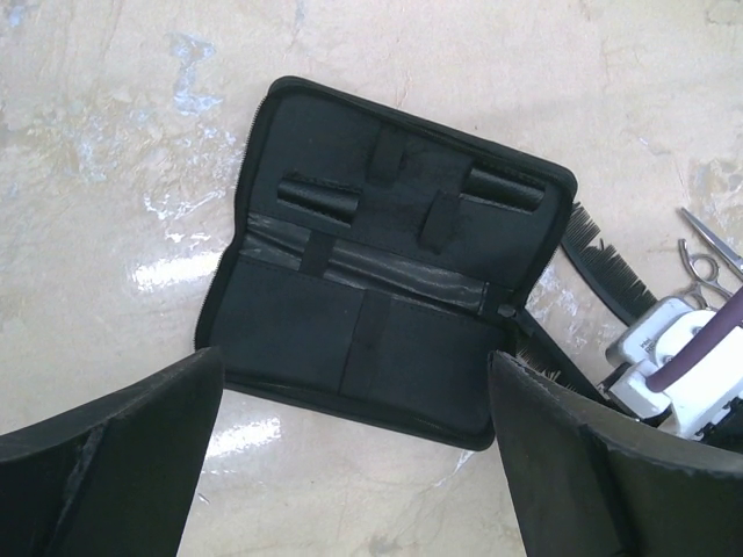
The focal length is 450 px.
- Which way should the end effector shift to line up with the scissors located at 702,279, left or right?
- right
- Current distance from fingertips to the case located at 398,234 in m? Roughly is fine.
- about 0.19 m
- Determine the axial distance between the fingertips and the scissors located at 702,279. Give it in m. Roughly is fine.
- about 0.16 m
